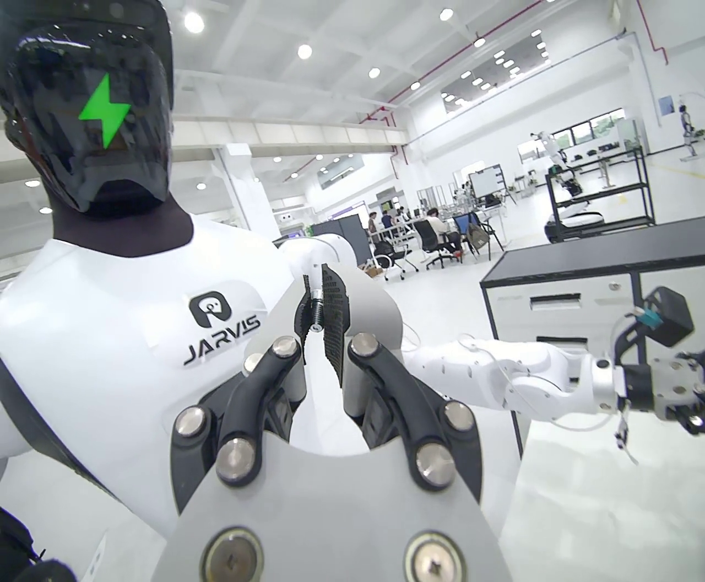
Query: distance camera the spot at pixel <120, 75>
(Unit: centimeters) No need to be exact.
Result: around 23 centimeters
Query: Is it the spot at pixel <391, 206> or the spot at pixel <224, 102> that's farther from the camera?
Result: the spot at pixel <391, 206>
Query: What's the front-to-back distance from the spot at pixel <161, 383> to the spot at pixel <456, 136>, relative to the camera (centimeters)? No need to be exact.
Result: around 611 centimeters
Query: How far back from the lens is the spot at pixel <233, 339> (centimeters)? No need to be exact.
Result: around 23 centimeters
